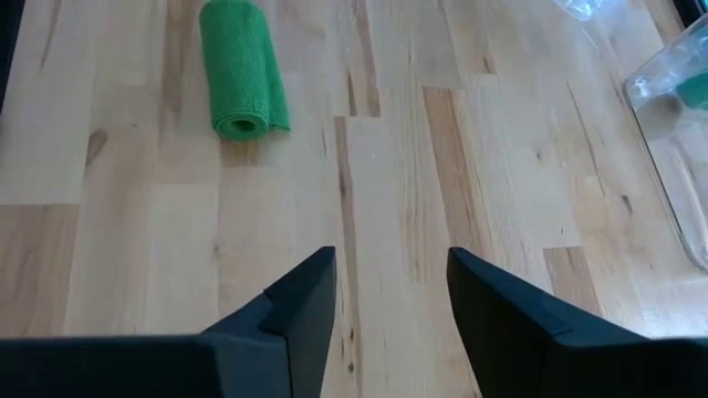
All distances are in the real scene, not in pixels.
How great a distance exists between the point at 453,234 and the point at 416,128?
0.323ft

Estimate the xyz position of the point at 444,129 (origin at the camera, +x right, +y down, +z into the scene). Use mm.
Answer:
(76, -63, 324)

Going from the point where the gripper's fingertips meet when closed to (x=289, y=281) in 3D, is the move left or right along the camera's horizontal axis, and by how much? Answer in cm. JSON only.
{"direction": "left", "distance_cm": 2.7}

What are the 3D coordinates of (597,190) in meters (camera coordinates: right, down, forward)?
(0.230, -0.009, 0.344)

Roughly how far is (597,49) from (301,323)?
0.49m

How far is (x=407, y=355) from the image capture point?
0.25m

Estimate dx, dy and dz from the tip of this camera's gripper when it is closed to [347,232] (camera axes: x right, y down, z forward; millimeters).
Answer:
(-20, 6, 162)

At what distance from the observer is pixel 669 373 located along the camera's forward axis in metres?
0.04

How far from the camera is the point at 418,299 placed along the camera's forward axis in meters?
0.27

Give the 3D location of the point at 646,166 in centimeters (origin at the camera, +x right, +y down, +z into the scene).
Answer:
(30.0, -3.5, 37.1)

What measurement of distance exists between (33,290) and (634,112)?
554 millimetres

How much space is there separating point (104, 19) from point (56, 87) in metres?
0.07

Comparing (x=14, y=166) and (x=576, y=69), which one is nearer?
(x=14, y=166)

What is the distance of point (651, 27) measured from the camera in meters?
0.46

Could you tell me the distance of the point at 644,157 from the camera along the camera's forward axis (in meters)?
0.37

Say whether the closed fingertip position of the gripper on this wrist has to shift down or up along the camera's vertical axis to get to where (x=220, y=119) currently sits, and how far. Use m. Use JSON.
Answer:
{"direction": "up", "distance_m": 0.074}

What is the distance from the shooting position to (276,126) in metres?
0.27

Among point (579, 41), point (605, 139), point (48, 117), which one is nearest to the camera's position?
point (48, 117)

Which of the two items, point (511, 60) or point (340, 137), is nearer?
point (340, 137)

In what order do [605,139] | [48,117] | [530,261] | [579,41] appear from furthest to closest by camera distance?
[579,41], [605,139], [530,261], [48,117]

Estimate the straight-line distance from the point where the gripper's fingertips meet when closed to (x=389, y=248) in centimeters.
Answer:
16.7

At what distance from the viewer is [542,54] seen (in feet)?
1.28

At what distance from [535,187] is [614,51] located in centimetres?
23.7

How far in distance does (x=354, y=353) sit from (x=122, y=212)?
0.602 ft

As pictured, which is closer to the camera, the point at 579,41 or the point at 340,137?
the point at 340,137

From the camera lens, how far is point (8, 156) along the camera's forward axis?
9.18 inches

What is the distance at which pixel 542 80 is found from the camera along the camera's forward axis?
37.6 centimetres
